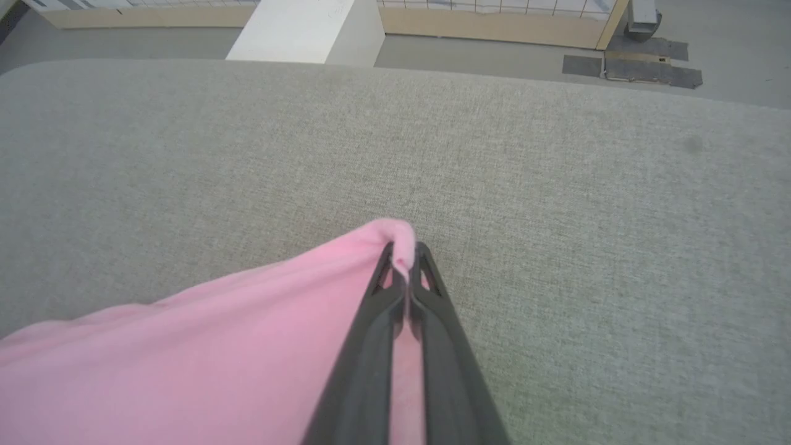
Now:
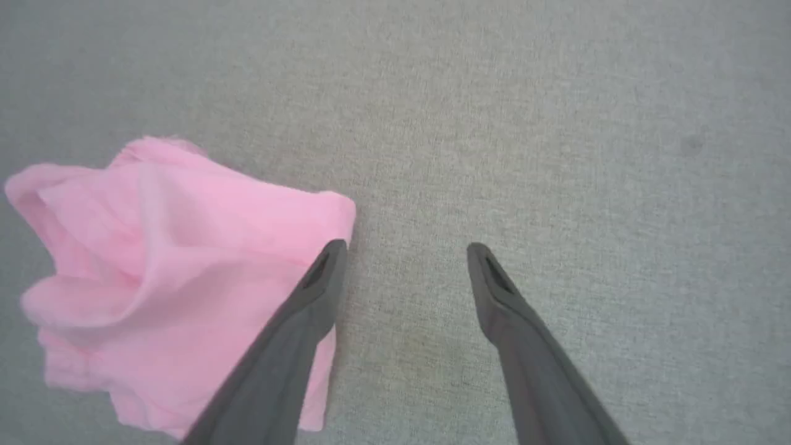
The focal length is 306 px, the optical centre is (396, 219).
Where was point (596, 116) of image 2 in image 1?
out of view
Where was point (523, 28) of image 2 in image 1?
[729, 331]
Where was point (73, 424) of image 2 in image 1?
out of view
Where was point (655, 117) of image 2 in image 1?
out of view
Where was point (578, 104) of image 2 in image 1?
out of view
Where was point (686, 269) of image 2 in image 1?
out of view
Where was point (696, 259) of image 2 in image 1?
out of view
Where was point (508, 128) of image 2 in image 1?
out of view
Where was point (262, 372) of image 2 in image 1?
on the gripper
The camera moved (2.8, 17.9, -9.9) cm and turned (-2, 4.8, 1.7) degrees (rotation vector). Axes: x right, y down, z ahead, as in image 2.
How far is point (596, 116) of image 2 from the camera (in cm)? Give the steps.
Match in image 1: out of view, so can't triangulate
Depth ≈ 19.6 cm
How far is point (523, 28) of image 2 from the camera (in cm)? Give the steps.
Match in image 1: (729, 331)
Lens distortion: too large to triangulate
Depth ≈ 22.5 cm
